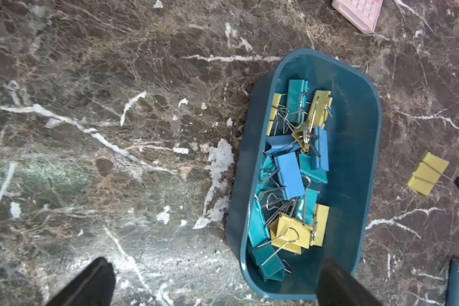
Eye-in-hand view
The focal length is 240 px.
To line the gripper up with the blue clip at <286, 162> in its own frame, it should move 9 cm to the right and 7 cm down.
